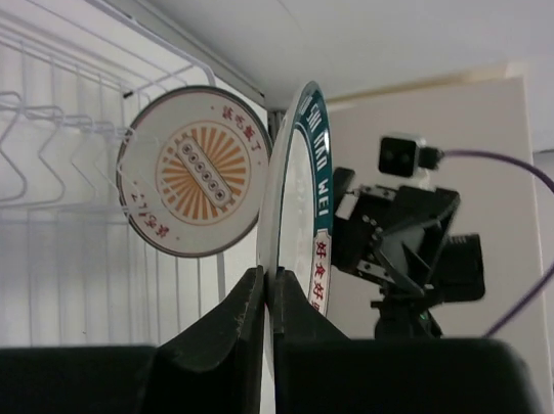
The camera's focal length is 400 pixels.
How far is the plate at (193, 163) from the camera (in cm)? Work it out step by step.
Actual size ≈ 19.2 cm
Edge pixels: (172, 253), (211, 87)
Size in the image = √((211 - 172)² + (253 - 87)²) = 171 px
Distance = focal length · actual size / size in the image = 400 · 19.2 / 171 = 44.9 cm
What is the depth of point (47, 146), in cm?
41.3
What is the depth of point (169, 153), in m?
0.46
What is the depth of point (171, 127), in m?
0.46
